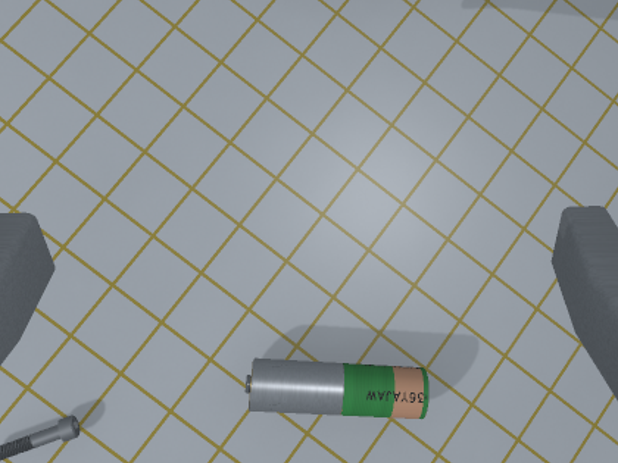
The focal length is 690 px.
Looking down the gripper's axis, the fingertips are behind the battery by 1 in.
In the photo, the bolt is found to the left of the gripper.
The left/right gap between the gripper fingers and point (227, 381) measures 1 in left.
